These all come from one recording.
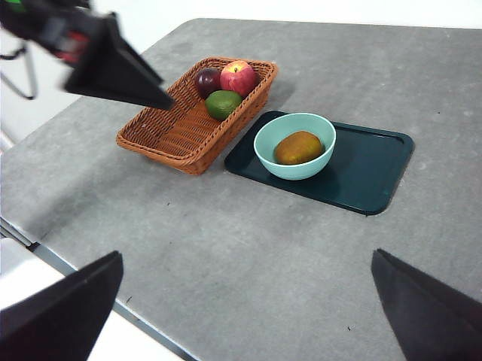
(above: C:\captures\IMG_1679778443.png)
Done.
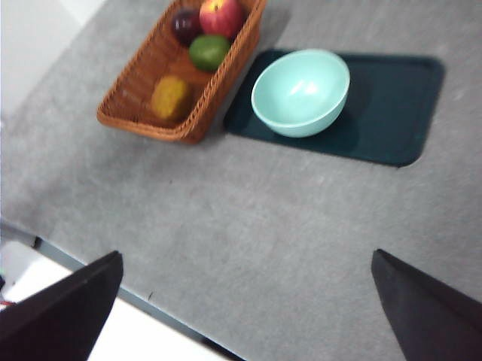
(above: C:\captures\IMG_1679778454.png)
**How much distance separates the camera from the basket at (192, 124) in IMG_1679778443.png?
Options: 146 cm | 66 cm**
66 cm

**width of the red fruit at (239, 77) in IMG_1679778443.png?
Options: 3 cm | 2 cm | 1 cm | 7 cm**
7 cm

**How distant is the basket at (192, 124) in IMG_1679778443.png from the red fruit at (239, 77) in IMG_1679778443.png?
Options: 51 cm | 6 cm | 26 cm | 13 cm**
13 cm

